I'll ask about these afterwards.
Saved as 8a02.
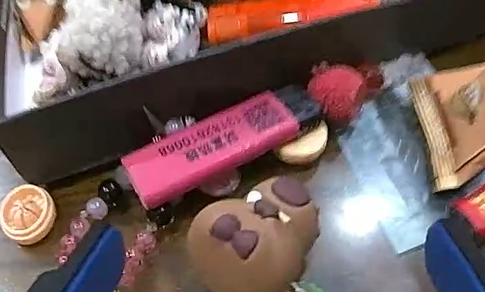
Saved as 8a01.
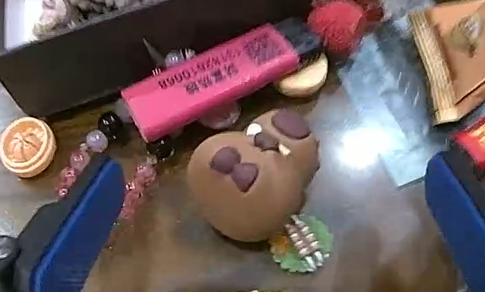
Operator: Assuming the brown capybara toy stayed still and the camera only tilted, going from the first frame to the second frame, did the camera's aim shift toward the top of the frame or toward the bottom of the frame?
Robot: Toward the bottom of the frame.
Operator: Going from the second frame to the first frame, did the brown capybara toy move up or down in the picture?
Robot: Down.
